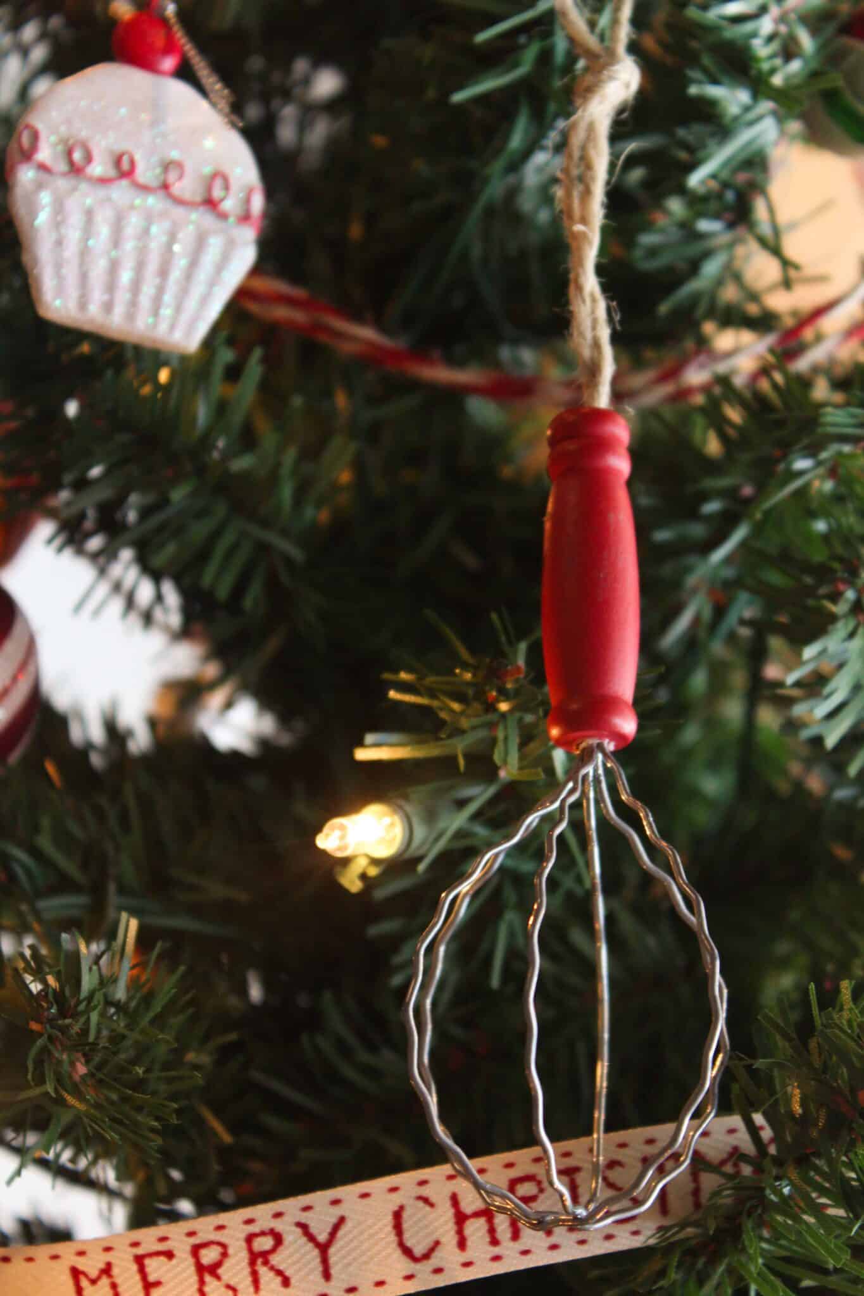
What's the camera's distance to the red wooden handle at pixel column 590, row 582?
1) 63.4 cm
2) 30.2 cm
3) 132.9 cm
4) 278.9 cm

2

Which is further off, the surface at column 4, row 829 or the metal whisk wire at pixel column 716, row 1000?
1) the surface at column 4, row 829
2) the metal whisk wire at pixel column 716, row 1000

1

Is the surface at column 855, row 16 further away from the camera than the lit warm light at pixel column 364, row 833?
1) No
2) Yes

2

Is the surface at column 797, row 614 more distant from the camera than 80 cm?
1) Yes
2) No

2

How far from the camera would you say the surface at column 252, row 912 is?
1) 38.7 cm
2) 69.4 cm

1

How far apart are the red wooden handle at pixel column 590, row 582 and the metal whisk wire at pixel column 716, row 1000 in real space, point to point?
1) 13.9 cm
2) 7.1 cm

2

